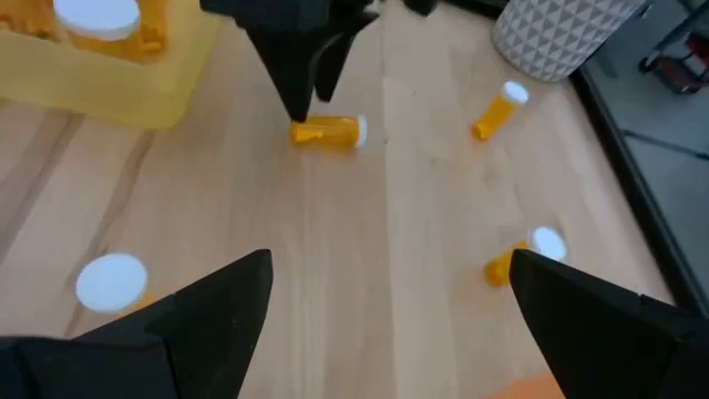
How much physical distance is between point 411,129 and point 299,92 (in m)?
0.149

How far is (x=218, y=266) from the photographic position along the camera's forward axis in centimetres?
23.2

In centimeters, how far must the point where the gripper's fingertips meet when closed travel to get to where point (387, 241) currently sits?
17.4

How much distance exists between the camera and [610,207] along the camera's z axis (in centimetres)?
39.2

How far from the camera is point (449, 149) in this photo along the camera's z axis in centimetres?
36.0

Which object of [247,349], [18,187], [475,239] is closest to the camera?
[247,349]

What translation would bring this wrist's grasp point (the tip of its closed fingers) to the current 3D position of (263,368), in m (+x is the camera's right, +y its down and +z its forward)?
(-0.065, 0.080, 0.101)

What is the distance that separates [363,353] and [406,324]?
3.7 cm

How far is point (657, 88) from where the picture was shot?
269.7cm

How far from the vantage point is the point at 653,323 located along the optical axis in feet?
0.203

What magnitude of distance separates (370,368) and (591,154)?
0.383 m

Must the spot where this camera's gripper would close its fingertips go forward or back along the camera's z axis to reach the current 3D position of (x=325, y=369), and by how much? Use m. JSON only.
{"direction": "forward", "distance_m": 0.111}

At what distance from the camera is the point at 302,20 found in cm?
16.2

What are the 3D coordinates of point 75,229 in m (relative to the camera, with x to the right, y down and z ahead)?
(-0.171, 0.017, 0.217)

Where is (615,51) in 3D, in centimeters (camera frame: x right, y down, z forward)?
(204.8, -118.4, 281.1)

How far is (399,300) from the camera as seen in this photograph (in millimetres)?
259

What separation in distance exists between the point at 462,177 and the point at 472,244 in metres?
0.071

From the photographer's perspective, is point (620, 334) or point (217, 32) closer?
point (620, 334)

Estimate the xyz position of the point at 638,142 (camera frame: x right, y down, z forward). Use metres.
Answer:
(1.737, -0.362, 2.188)

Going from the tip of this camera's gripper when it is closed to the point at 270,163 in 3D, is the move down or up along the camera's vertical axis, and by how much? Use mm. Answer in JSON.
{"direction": "up", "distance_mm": 49}

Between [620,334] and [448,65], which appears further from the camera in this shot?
[448,65]

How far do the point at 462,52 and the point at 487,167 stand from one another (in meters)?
0.190

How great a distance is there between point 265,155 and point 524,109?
330mm

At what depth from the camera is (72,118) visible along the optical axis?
0.829 ft

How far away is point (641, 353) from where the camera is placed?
6.3 cm

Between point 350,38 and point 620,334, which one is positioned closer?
point 620,334

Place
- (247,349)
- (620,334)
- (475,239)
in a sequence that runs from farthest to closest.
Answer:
(475,239), (247,349), (620,334)
